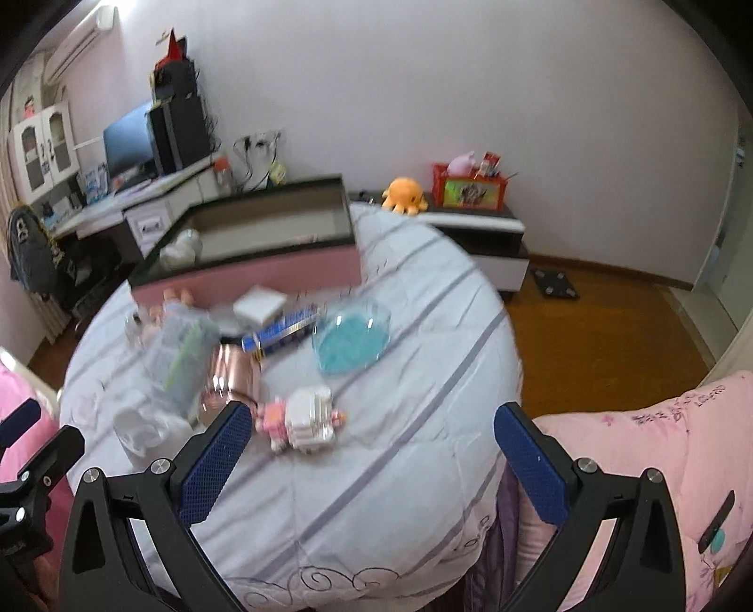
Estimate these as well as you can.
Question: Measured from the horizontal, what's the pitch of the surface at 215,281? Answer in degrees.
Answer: 87

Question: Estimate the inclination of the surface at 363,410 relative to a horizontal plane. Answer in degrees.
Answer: 0

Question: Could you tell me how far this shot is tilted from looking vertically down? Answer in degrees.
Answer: 49

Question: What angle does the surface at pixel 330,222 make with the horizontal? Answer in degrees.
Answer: 2

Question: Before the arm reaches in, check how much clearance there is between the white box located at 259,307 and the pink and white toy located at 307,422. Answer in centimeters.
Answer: 8.7

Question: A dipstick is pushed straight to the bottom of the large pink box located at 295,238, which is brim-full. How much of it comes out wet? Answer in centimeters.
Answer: 5.2

